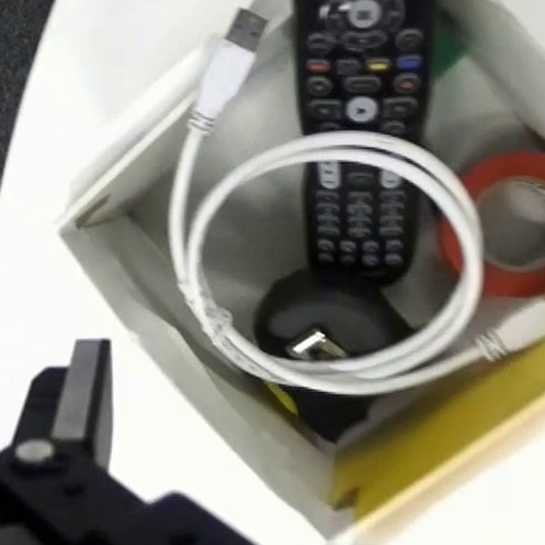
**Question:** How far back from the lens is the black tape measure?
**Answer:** around 36.9 cm

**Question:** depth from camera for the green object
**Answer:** around 35.6 cm

